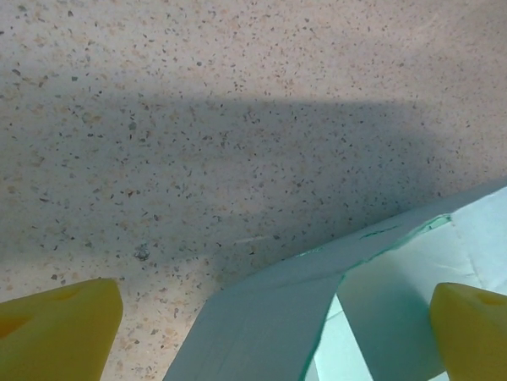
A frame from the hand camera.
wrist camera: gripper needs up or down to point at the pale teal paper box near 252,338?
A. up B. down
B.

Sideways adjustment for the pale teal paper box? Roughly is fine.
7 mm left

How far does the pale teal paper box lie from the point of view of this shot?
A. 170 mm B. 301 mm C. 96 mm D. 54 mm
C.

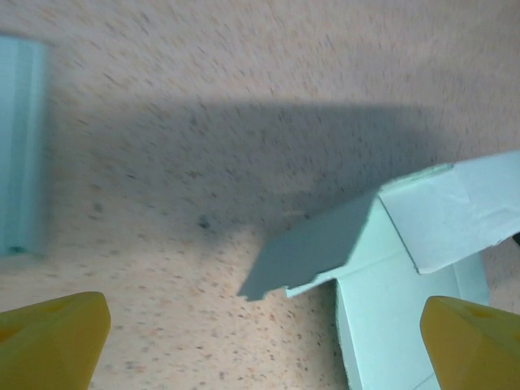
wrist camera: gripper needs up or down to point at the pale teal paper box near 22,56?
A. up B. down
A.

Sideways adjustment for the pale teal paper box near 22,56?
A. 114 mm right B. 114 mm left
B.

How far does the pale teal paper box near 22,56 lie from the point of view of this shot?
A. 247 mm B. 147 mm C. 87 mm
B.

